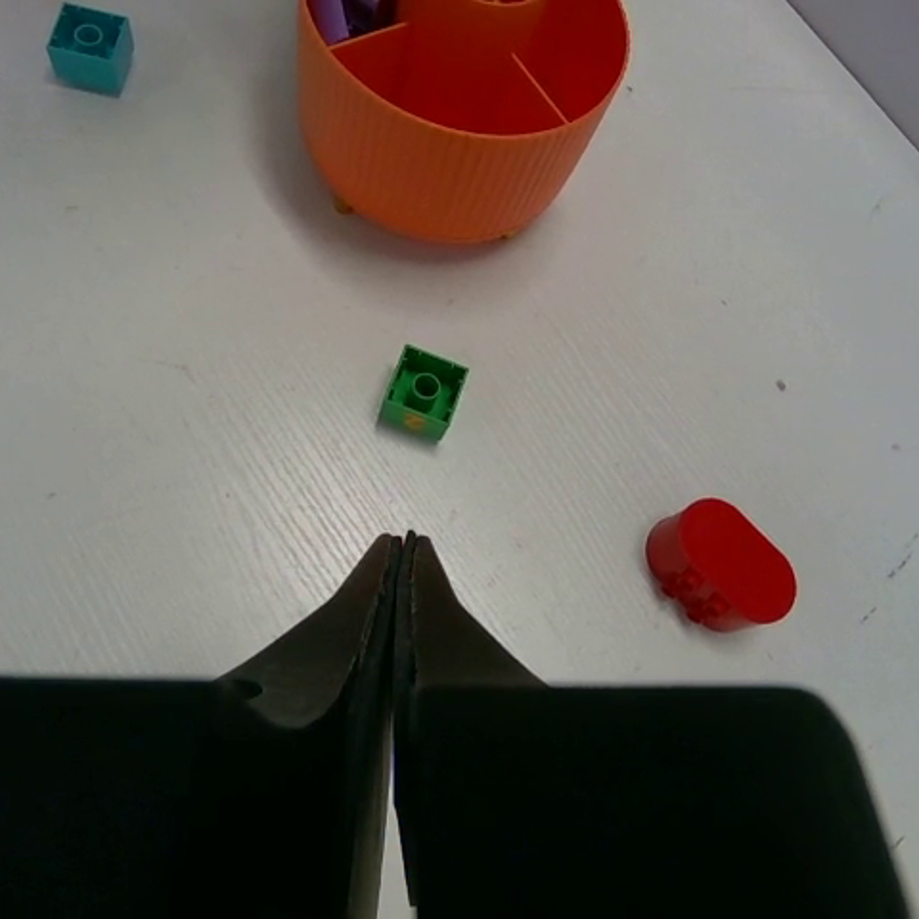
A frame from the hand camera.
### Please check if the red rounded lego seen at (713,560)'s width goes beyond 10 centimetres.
No

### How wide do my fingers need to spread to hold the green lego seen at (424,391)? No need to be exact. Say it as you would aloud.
Three centimetres

